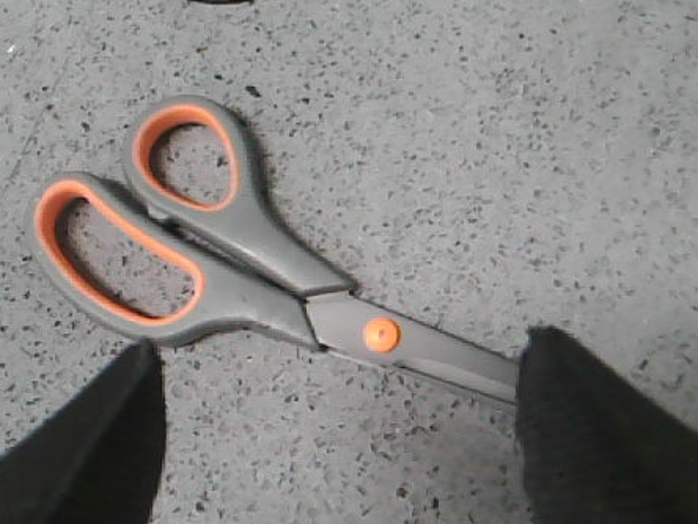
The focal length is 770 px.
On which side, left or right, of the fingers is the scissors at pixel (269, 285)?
left

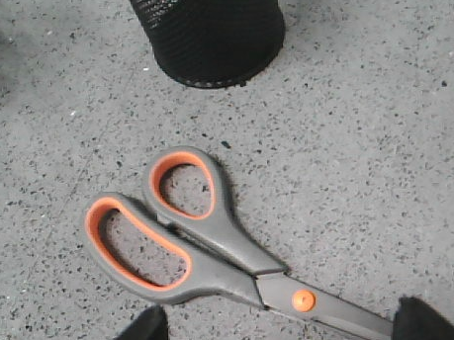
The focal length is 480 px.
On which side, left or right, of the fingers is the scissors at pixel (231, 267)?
left

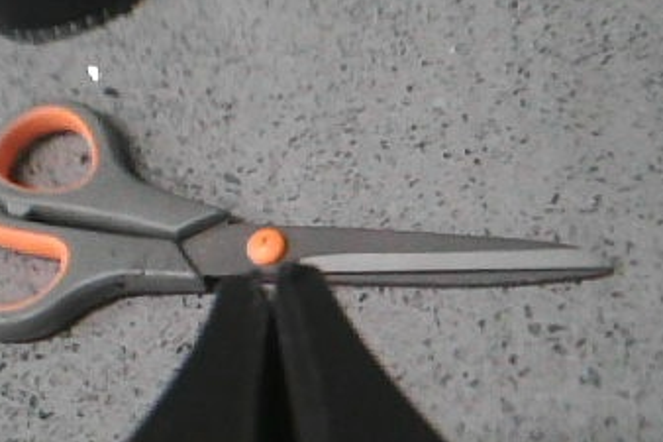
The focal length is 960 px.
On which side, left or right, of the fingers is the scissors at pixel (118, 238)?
left

